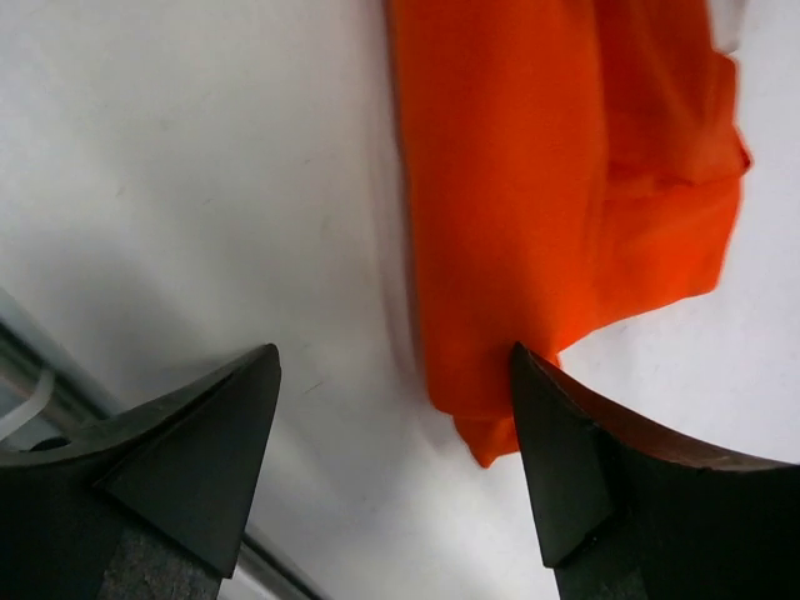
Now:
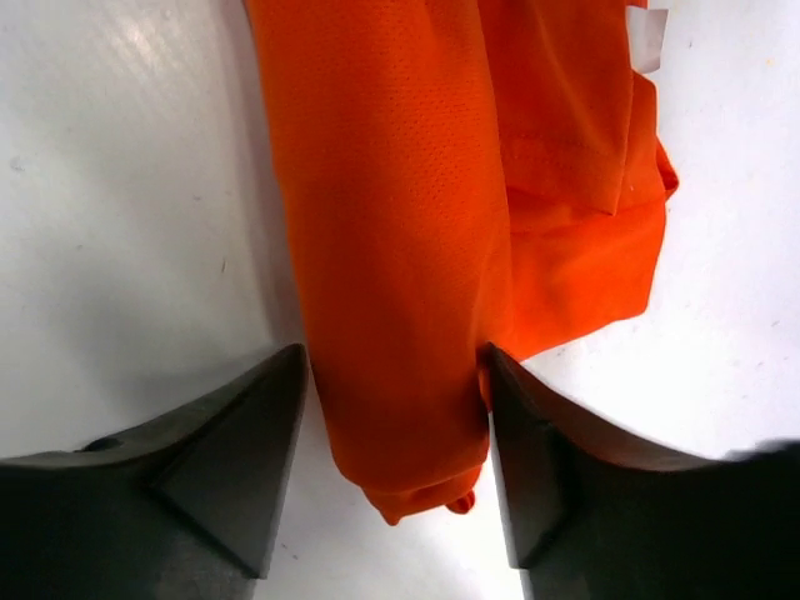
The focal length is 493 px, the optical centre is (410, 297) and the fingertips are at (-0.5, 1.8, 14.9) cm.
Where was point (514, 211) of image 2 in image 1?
[608, 180]
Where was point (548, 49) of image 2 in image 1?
[644, 33]
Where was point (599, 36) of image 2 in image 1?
[685, 18]
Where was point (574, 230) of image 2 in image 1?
[655, 202]
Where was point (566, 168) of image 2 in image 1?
[654, 140]
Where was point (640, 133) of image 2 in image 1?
[720, 108]
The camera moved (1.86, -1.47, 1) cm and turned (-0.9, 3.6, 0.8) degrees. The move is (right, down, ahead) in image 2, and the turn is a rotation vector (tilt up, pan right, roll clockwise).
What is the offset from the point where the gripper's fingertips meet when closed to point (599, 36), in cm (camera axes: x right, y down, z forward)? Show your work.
Match in image 1: (685, 18)
Lens distortion: small
With the camera's turn undone = (685, 18) rotated by (0.9, -3.6, -0.8) degrees = (644, 13)
Shift in x = 644 - 599 = 45 px
Pixels from centre = 644 - 410 = 234 px
Depth = (focal length * move right - pixels from centre * move ahead) / shift = (493 * 1.86 - 234 * 1) / 45 = (916.98 - 234) / 45 = 682.98 / 45 = 15.2 cm
Right of the camera = (x - centre x) * depth / focal length = (599 - 410) * 15.2 / 493 = 5.8 cm
Down from the camera = (y - centre y) * depth / focal length = (36 - 297) * 15.2 / 493 = -8.0 cm
From the fingertips = (right, down, depth) - fingertips = (5.8, -8.0, 15.2) - (-0.5, 1.8, 14.9) = (6.3, -9.8, 0.3) cm
Would the fingertips close on that exact spot? no
